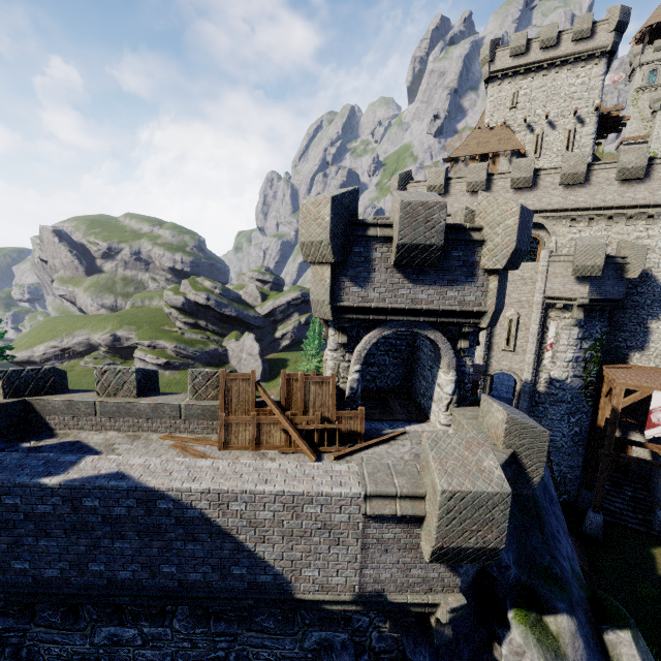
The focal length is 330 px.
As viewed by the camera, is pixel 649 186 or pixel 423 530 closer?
pixel 423 530

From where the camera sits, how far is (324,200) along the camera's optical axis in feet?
30.6

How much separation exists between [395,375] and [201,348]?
51.1 meters

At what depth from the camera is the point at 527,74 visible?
3294 centimetres

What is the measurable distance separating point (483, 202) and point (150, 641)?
14390 millimetres

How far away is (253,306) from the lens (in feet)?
230

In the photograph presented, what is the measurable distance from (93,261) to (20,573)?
9133cm

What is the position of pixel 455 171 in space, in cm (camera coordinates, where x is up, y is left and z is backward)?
(1698, -1344, -3541)

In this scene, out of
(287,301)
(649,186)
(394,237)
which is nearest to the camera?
(394,237)

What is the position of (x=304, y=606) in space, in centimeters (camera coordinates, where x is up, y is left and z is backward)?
(-604, 58, -722)

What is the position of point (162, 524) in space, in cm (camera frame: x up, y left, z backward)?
(-396, 343, -676)

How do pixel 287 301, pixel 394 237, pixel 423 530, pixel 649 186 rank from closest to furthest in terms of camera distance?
pixel 423 530 → pixel 394 237 → pixel 649 186 → pixel 287 301

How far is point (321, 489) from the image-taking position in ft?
21.9

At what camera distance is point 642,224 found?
21.3 m

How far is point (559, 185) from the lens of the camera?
2284 cm

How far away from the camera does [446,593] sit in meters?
7.21

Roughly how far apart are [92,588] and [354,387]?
787 cm

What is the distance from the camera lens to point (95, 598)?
7.18m

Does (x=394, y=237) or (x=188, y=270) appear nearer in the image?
(x=394, y=237)

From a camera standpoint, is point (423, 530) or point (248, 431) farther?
point (248, 431)

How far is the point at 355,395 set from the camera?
1093 centimetres

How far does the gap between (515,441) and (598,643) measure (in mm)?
6258

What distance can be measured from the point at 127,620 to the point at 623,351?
1157 inches
